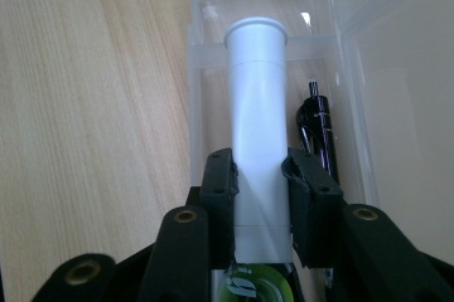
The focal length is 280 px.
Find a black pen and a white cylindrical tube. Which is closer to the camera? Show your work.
Black pen: at (317, 128), depth: about 12.8 cm
White cylindrical tube: at (257, 113), depth: about 9.4 cm
Compare the depths: 9.4 < 12.8
Closer: white cylindrical tube
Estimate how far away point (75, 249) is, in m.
0.133
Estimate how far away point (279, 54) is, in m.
0.101
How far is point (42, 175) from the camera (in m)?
0.141
